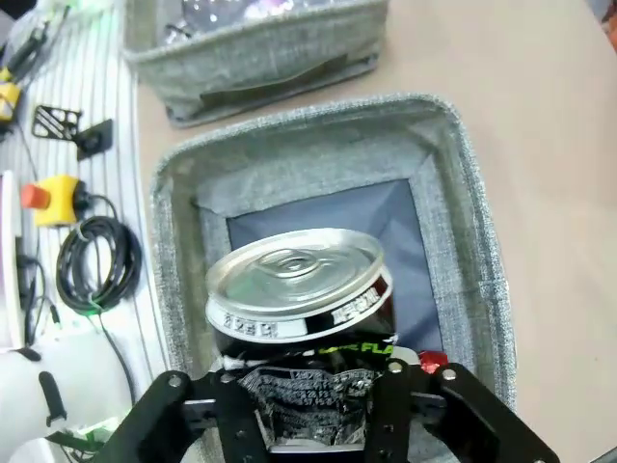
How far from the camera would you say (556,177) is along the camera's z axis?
0.273 metres

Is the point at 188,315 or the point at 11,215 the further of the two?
the point at 11,215

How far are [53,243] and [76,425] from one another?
306 mm

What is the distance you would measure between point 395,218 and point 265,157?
0.389 ft

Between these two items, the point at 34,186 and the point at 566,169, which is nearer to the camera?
the point at 566,169

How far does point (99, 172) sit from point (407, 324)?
0.505 meters

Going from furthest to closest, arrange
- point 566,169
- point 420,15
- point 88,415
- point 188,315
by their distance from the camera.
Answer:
point 88,415 → point 420,15 → point 566,169 → point 188,315

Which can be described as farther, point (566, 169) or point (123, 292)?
point (123, 292)

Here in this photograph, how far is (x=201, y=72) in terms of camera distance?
0.240 m

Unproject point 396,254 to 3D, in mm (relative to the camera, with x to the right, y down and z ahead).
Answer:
(71, 12, 280)

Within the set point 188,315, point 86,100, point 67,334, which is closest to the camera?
point 188,315

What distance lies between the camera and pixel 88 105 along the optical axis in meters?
0.511

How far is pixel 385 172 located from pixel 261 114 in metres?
0.130

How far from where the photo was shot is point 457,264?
265 millimetres

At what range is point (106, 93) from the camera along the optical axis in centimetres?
50.8

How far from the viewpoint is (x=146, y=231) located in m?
0.465

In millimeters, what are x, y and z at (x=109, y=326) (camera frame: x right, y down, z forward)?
(-300, 130, 455)

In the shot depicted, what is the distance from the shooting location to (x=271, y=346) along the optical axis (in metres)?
0.108

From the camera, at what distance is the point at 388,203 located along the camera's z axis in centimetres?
28.4

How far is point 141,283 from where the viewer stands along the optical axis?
1.496 feet

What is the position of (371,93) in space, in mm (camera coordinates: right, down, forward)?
(58, -137, 304)

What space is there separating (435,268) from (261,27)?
228 millimetres

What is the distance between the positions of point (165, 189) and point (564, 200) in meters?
0.348
